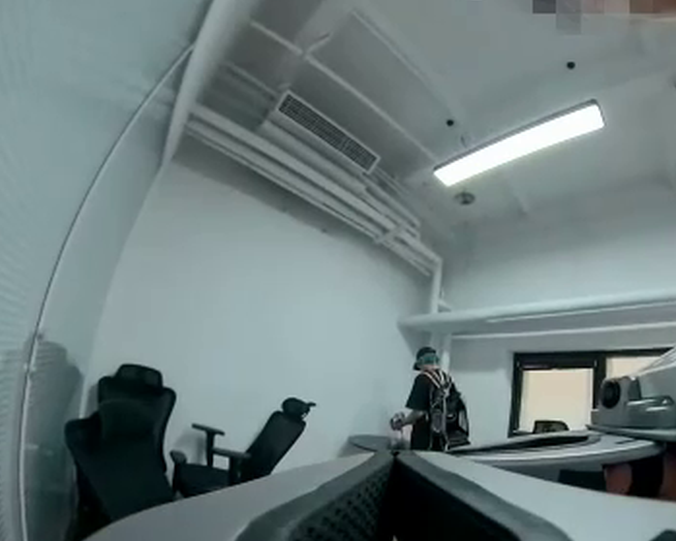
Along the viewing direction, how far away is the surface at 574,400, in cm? 212.7
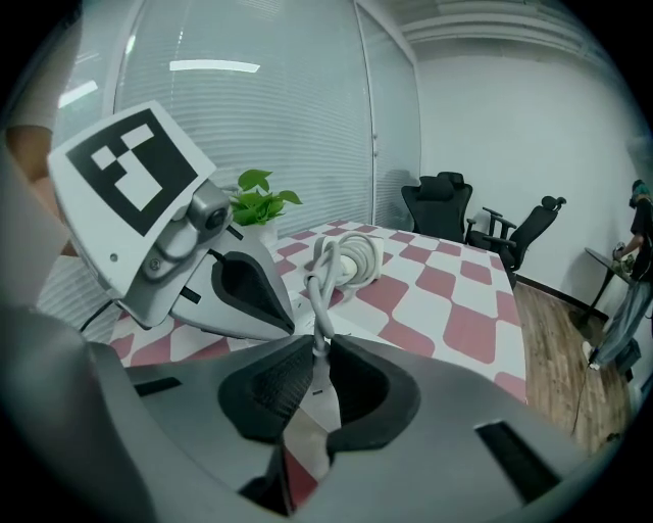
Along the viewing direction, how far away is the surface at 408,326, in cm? 17.4
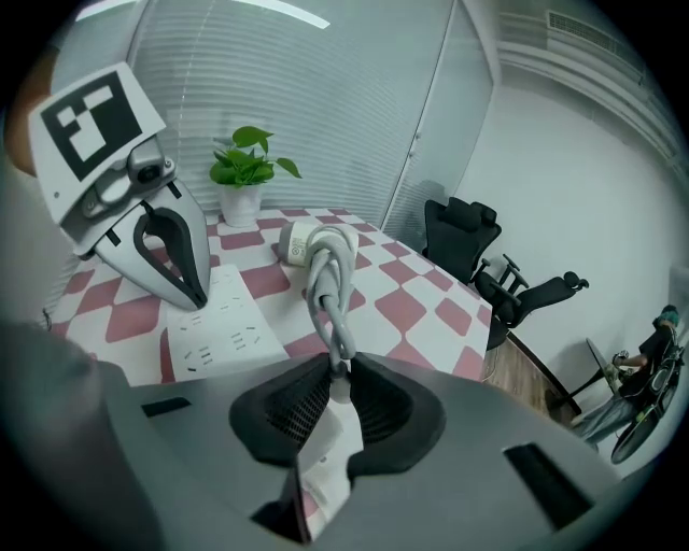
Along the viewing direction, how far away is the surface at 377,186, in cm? 74.7
